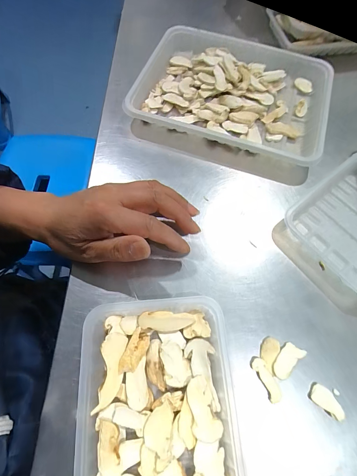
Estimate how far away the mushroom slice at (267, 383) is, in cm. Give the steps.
Edges: (254, 357), (279, 402)
Actual size ≈ 4.7 cm
Size in pixels = √((279 − 254)² + (402 − 357)²) = 51 px
Focal length ≈ 240 px
Distance = focal length × actual size / size in pixels = 240 × 4.7 / 51 = 22.1 cm
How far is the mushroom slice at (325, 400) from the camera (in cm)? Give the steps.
Edges: (310, 389), (345, 416)
Actual size ≈ 3.9 cm
Size in pixels = √((345 − 310)² + (416 − 389)²) = 44 px
Distance = focal length × actual size / size in pixels = 240 × 3.9 / 44 = 21.3 cm
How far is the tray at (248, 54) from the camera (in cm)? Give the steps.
Edges: (138, 74), (327, 124)
Actual size ≈ 28.0 cm
Size in pixels = √((327 − 138)² + (124 − 74)²) = 196 px
Distance = focal length × actual size / size in pixels = 240 × 28.0 / 196 = 34.3 cm
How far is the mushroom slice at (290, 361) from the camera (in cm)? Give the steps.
Edges: (298, 348), (275, 376)
Actual size ≈ 3.5 cm
Size in pixels = √((298 − 275)² + (376 − 348)²) = 36 px
Distance = focal length × actual size / size in pixels = 240 × 3.5 / 36 = 23.3 cm
